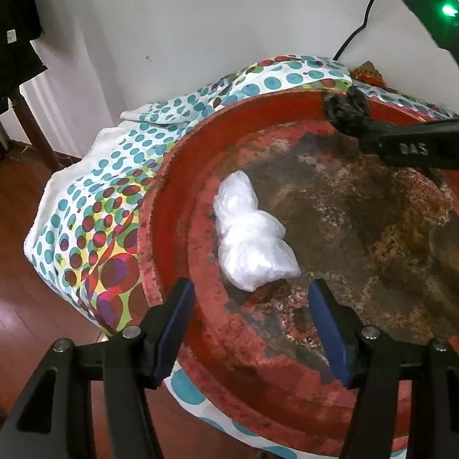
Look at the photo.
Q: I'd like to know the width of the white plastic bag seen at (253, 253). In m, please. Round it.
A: My estimate is 0.04 m.
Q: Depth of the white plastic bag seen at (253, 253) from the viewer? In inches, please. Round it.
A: I'd estimate 5 in.
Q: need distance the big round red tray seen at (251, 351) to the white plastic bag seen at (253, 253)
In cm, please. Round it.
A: Approximately 6 cm.
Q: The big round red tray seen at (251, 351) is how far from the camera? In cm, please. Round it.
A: About 14 cm from the camera.
